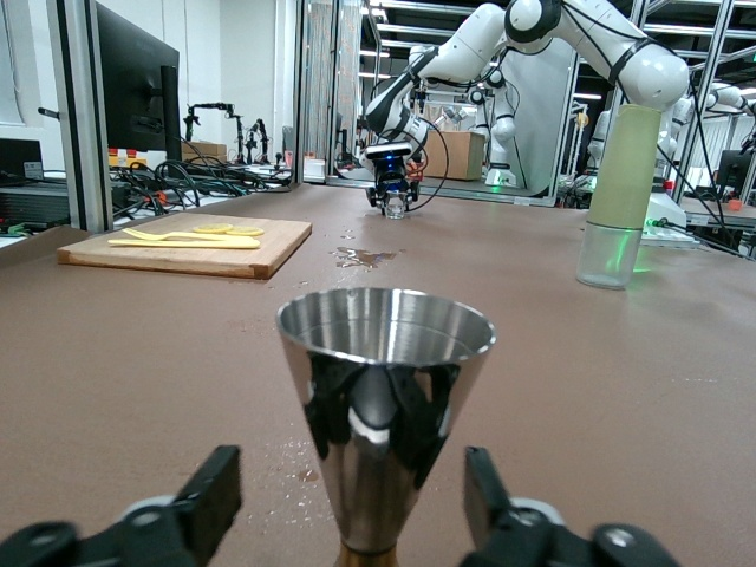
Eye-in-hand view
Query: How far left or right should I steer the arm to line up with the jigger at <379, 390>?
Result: Right 1.0 cm
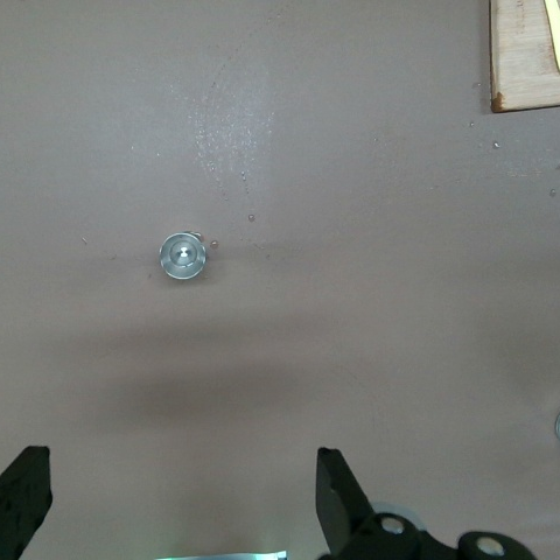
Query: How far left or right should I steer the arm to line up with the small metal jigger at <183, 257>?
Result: Left 2.1 cm
